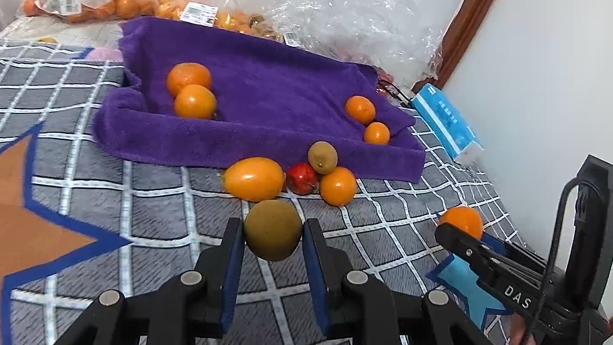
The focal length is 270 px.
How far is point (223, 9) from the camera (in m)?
0.385
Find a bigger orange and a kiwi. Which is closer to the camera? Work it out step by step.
Bigger orange: pixel (184, 74), depth ≈ 22.3 cm
Kiwi: pixel (273, 222), depth ≈ 11.1 cm
Compare the depths: 11.1 < 22.3
Answer: kiwi
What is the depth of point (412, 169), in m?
0.291
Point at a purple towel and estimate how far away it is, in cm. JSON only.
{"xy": [280, 96], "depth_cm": 31.8}
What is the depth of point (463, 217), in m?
0.177
